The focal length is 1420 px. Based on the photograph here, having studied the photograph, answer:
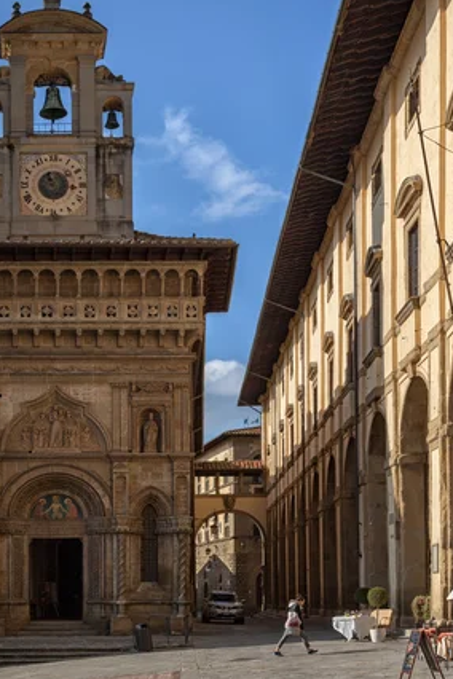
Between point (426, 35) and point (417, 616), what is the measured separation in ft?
38.8

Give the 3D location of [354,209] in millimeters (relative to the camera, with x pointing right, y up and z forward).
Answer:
(3516, 3560, 38934)

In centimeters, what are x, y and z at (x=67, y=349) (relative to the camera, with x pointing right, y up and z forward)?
(-469, -31, 4213)

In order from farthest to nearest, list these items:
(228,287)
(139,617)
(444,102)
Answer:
(228,287) → (139,617) → (444,102)

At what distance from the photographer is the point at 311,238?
47.9m

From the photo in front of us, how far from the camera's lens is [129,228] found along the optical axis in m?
45.0

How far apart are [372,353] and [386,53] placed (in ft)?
25.5

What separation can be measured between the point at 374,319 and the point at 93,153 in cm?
1322

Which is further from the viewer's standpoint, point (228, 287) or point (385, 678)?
point (228, 287)

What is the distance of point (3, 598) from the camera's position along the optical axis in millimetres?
40924

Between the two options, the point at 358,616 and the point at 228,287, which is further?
the point at 228,287

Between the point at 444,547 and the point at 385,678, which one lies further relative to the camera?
the point at 444,547

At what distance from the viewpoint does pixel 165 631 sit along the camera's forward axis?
133ft

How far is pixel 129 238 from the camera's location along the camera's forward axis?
1754 inches

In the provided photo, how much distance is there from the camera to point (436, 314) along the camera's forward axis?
27385mm

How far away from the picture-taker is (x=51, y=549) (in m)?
49.6

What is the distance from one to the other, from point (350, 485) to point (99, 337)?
857cm

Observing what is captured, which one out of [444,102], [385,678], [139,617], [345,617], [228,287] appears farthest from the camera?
[228,287]

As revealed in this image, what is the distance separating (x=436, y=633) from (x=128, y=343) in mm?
21469

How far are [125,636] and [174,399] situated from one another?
6.99 metres

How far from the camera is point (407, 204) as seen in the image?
30249 millimetres

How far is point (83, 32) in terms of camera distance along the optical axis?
45.8 metres

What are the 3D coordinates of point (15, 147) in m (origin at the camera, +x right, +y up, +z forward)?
(-6.73, 6.12, 45.49)
